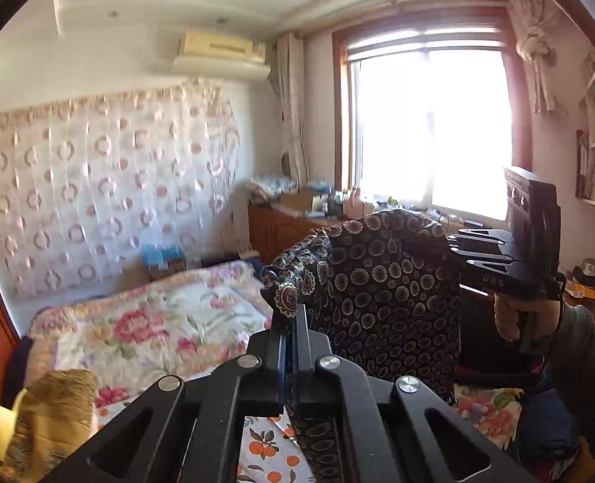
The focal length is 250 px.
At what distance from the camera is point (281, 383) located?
0.072 metres

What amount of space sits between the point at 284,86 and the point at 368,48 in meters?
0.830

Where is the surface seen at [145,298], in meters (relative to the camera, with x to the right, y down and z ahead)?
(-0.791, 0.292, 1.135)

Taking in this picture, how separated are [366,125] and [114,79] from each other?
6.696 feet

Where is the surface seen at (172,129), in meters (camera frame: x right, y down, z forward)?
(-0.985, -0.904, 1.711)

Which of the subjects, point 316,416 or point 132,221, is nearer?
point 316,416

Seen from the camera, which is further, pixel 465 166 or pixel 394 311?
pixel 465 166

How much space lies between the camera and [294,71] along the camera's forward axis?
191.7cm

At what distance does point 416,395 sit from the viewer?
0.060 metres

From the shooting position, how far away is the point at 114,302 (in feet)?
3.469

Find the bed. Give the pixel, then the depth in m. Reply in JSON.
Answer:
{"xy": [152, 323], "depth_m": 0.952}

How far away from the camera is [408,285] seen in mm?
162

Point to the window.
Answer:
[428, 138]

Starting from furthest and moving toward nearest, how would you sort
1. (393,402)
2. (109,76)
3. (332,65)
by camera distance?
(332,65), (109,76), (393,402)

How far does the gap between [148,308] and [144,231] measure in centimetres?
93.3

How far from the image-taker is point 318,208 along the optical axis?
1.942 m

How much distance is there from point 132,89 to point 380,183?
6.823 feet

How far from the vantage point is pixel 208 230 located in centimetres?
211.2

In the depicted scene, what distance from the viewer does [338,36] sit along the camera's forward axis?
163.4 cm
